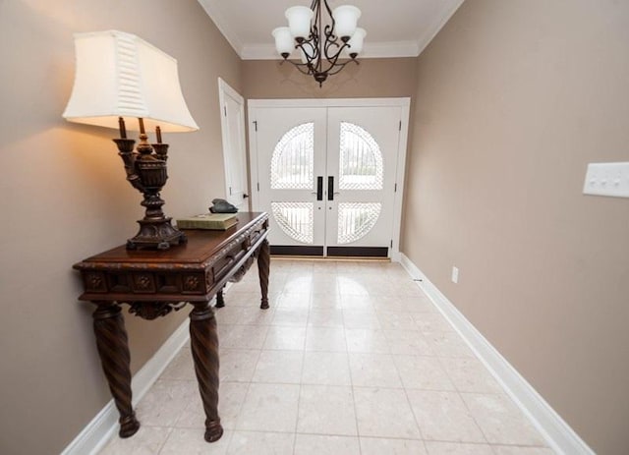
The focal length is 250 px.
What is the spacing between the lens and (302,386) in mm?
1437

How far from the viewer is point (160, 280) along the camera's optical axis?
3.24 feet

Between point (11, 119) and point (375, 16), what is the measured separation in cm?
274

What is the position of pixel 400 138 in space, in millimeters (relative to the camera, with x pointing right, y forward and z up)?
(1069, 3139, 1112)

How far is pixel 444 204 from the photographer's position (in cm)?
229

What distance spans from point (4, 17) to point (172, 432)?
5.51 ft

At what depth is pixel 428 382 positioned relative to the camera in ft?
4.84

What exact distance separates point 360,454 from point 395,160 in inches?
115

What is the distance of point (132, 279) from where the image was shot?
973 mm

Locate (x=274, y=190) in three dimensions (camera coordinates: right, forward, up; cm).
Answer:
(-52, 332, 49)

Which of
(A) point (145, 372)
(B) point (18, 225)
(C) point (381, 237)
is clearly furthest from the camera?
(C) point (381, 237)

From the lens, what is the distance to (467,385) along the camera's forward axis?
146 centimetres

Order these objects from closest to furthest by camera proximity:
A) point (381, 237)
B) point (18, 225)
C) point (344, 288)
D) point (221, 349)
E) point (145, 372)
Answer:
point (18, 225) < point (145, 372) < point (221, 349) < point (344, 288) < point (381, 237)

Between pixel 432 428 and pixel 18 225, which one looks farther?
pixel 432 428

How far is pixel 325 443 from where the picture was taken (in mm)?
1139

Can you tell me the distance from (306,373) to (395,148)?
107 inches

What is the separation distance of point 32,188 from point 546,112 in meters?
2.15

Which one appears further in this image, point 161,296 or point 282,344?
point 282,344

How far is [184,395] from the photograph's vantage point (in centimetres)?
139

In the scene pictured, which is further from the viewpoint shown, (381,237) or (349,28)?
(381,237)

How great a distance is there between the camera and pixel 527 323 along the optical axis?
1334mm

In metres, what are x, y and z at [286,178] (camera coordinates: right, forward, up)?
(-0.37, 3.30, 0.64)

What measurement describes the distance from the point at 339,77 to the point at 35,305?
127 inches
